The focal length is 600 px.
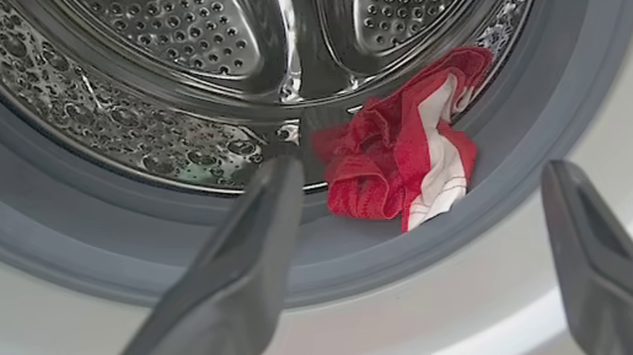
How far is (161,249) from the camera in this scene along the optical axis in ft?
0.98

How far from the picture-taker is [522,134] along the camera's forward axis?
0.27m

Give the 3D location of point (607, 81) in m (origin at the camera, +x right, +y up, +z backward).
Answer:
(0.128, 0.041, -0.247)

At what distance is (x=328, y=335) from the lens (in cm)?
33.3

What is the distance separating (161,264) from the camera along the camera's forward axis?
0.979 feet

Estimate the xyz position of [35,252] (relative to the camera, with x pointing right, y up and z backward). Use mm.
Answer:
(-117, -31, -285)

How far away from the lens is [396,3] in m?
0.60

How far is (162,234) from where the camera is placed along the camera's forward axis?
11.67 inches

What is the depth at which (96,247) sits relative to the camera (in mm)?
286

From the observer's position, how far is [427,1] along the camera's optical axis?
597 mm

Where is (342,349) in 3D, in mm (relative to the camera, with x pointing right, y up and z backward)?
(15, -91, -333)

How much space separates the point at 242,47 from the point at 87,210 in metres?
0.36

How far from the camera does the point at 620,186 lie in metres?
0.27

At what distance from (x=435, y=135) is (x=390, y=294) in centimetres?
10.0
